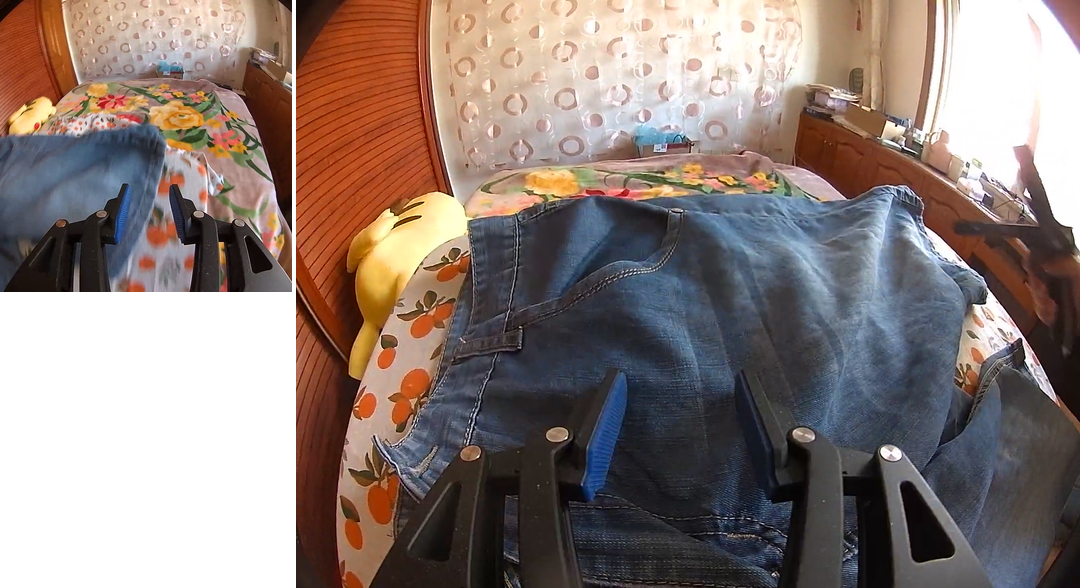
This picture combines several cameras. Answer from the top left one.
- So how far away from us is the bed at (x=230, y=125) in this picture?
A) 33.4 centimetres B) 119.1 centimetres C) 63.1 centimetres D) 224.8 centimetres
- C)
- Camera distance of the small box at (x=169, y=72)?
A) 137.6 centimetres B) 78.2 centimetres
- A)
- Say which is more distant from the camera: the spot at (x=105, y=77) or the spot at (x=202, y=85).
A) the spot at (x=202, y=85) B) the spot at (x=105, y=77)
- B)
